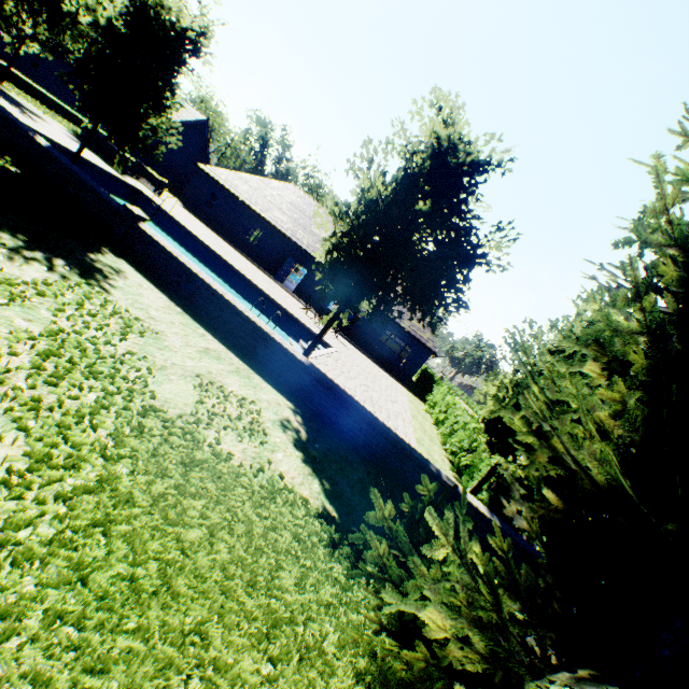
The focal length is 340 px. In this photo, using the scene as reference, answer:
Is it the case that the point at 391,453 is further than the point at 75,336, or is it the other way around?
the point at 391,453

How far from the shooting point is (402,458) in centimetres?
776

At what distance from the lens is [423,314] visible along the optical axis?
343 inches

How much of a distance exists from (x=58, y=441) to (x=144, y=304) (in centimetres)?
443

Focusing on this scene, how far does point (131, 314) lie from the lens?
599 cm

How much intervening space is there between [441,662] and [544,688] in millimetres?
548

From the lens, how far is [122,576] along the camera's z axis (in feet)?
7.94

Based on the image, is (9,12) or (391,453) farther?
(9,12)

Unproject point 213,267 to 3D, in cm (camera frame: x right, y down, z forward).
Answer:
(-727, -428, 1916)

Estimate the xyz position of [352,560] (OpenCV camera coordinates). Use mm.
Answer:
(102, 2717, 4336)

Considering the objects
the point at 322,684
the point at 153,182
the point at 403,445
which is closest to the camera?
the point at 322,684

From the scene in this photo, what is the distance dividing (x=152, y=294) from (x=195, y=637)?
676 cm

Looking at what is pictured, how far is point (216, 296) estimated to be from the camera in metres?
8.33

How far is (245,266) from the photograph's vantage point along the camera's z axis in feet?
74.4

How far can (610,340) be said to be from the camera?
8.04ft

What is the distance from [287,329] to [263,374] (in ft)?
35.5

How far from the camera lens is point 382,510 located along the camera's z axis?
12.5ft

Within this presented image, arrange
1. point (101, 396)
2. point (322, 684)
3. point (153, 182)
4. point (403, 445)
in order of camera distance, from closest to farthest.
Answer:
point (322, 684) < point (101, 396) < point (403, 445) < point (153, 182)

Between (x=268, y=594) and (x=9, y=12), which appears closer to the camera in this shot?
(x=268, y=594)

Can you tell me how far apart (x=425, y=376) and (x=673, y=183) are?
30.8 meters

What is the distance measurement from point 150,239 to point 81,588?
26.9 feet

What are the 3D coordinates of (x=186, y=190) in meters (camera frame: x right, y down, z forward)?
(-13.69, -13.41, 29.91)

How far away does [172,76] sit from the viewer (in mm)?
9875
